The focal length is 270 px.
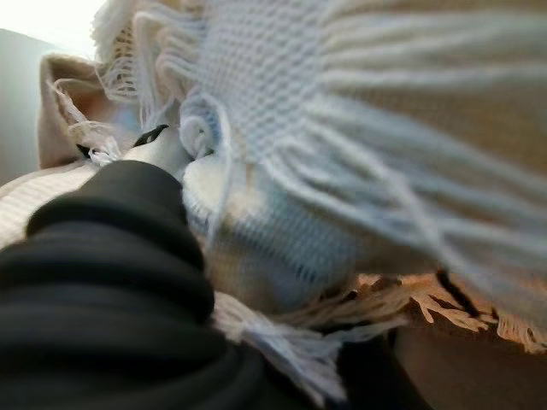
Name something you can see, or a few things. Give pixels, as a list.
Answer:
- cushion [342, 128]

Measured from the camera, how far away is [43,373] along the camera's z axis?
0.124ft

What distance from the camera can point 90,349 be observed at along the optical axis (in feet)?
0.127

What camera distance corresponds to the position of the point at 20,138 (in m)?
0.672
